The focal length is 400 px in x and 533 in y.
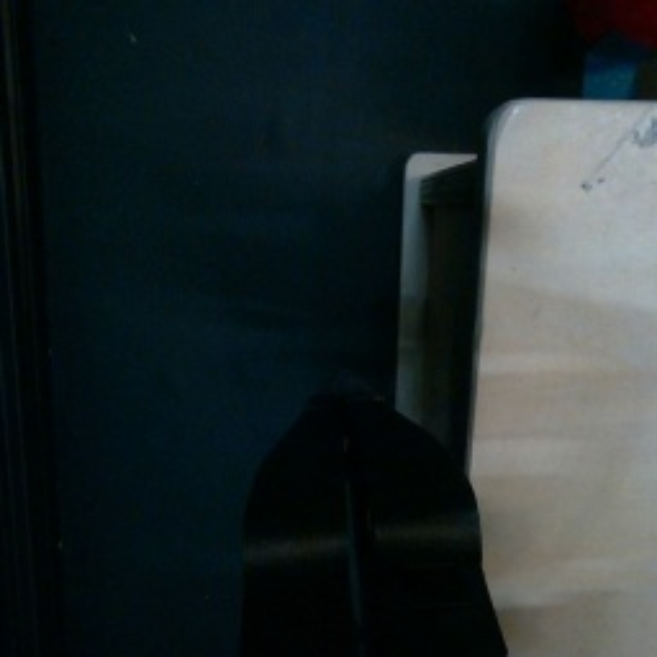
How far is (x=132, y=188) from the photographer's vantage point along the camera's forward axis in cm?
26.6

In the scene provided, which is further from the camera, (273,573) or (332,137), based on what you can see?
(332,137)

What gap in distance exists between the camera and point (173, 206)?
0.27m

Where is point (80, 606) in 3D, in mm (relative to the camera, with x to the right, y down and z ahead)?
(-194, 163, 310)

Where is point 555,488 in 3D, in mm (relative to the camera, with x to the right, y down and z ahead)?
(73, 38, 127)

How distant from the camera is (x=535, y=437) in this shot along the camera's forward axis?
0.409ft

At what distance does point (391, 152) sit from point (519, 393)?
0.548 feet

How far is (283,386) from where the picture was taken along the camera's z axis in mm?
280

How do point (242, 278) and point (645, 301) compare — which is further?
point (242, 278)

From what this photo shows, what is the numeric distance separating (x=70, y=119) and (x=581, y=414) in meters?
0.31

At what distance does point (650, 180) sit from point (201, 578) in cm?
32.6

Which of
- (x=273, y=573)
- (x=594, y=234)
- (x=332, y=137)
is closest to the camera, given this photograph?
(x=273, y=573)

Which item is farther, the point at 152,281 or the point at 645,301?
the point at 152,281

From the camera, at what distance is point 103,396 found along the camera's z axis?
28.8 cm

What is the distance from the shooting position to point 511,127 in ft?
0.36

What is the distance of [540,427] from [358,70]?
196mm

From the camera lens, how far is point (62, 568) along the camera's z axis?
306 millimetres

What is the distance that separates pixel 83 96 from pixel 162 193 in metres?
0.07

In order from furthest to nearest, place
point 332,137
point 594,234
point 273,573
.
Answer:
point 332,137
point 594,234
point 273,573

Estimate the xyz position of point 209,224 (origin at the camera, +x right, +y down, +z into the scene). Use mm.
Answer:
(-79, -52, 265)

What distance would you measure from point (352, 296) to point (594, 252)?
0.17 meters

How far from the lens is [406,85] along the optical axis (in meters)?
0.25

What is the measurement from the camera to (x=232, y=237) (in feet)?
0.87
